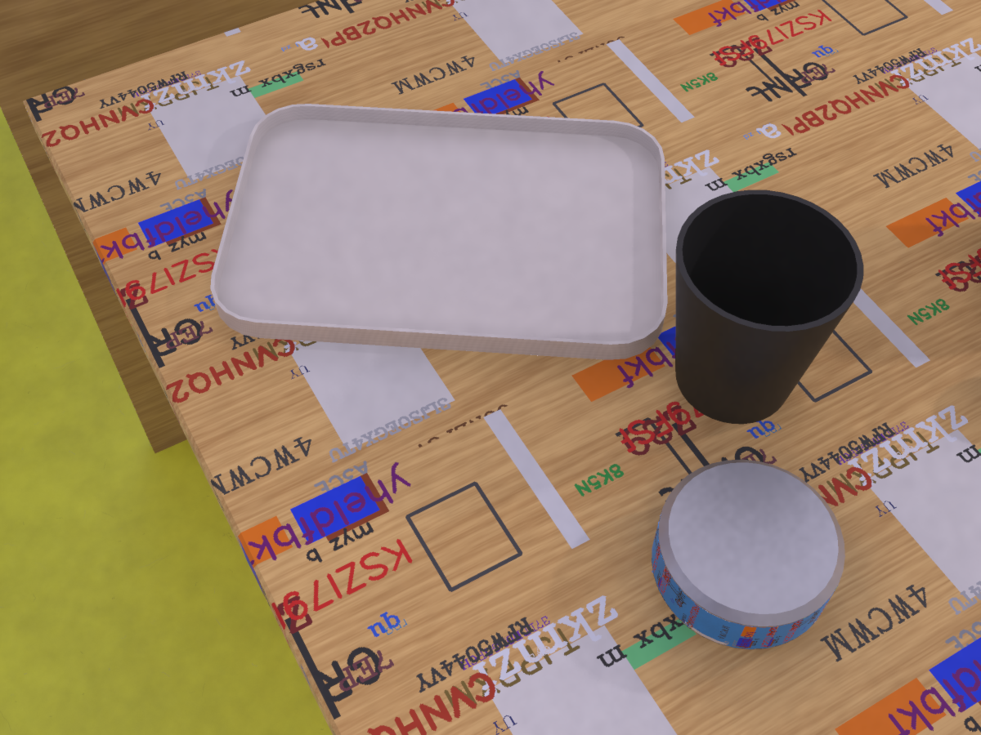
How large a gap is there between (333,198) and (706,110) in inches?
9.70

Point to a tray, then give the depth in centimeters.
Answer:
(447,233), 67.6 centimeters

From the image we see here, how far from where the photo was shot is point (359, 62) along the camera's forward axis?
2.516 feet

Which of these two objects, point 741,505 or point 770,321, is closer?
point 741,505

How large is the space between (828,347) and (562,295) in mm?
148

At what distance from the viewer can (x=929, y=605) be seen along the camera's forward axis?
21.51 inches

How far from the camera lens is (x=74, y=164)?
2.332ft

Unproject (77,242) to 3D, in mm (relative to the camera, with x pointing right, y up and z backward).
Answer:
(-413, 125, -1156)

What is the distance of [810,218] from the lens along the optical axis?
0.565m

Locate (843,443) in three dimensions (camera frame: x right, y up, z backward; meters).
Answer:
(0.182, -0.039, -0.598)

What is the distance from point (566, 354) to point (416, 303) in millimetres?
89

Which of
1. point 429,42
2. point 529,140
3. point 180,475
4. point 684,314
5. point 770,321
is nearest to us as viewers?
point 684,314

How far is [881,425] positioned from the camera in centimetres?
60.4

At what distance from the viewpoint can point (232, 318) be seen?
2.060ft

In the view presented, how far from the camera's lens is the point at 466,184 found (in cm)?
69.9

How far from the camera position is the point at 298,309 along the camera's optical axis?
0.643m

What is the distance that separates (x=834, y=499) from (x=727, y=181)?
22.1 cm

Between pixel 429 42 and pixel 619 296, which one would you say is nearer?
pixel 619 296
